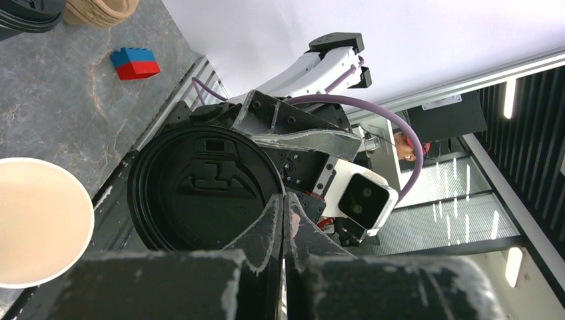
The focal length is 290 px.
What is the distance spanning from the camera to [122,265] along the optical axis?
0.032m

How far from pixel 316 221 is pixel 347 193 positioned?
43 millimetres

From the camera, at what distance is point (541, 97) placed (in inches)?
92.35

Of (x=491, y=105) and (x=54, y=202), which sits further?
(x=491, y=105)

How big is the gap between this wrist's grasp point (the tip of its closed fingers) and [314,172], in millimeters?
125

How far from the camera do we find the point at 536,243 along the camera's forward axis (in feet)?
8.579

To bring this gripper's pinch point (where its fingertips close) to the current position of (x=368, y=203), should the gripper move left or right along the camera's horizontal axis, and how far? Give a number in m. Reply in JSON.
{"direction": "right", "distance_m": 0.078}

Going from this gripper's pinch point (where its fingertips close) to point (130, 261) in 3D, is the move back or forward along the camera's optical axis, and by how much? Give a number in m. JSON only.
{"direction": "back", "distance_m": 0.116}

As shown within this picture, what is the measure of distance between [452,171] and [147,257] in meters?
3.911

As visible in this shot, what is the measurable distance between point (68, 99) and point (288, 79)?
0.317 metres

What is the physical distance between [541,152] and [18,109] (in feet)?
10.753

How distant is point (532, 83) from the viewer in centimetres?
240.8

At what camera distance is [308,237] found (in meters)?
0.086

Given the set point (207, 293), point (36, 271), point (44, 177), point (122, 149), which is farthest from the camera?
point (122, 149)

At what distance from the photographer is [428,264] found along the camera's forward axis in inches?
1.27

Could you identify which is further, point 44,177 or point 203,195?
point 44,177

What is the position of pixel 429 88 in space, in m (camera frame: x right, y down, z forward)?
(0.388, -0.198, 0.779)

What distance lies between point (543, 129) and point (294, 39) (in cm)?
272.6

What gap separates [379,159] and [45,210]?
1.002m

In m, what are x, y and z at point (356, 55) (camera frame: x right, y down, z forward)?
(0.119, -0.183, 0.495)

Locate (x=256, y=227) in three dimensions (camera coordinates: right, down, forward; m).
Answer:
(-0.010, 0.022, 0.096)

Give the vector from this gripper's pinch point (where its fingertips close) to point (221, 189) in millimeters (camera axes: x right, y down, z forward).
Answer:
(-36, -2, 19)

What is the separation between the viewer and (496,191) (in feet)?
9.877

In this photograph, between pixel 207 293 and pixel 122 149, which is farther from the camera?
pixel 122 149

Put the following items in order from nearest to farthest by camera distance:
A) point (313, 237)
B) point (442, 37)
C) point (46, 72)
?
point (313, 237), point (46, 72), point (442, 37)

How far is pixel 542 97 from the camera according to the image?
2.338m

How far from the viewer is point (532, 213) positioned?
2716 millimetres
